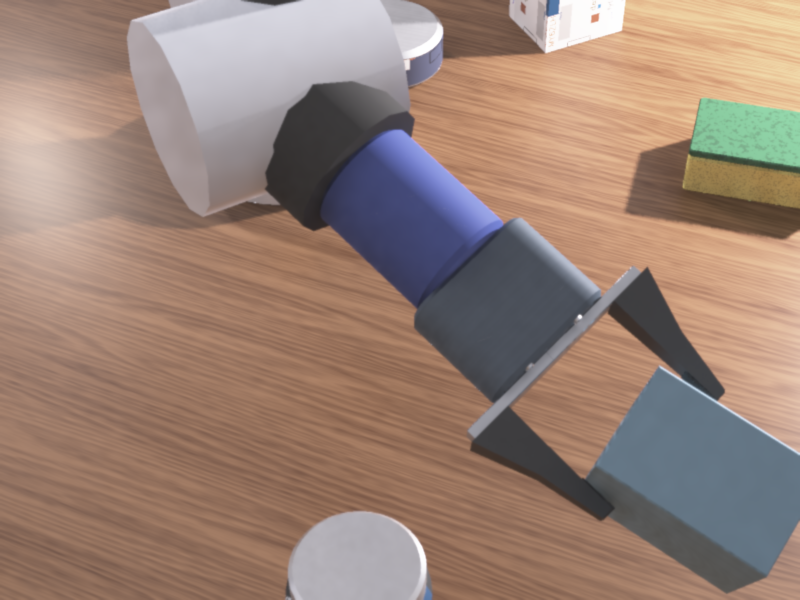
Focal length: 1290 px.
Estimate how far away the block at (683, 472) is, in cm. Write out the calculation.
Real size ~ 8.9 cm
Edges: (616, 429), (788, 539)
Size in pixels = sqrt((788 - 616)**2 + (539 - 429)**2) = 204 px
Distance = focal length * real size / size in pixels = 1290 * 8.9 / 204 = 56.3 cm
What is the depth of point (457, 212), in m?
0.633
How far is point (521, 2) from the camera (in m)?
1.073
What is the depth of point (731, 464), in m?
0.583
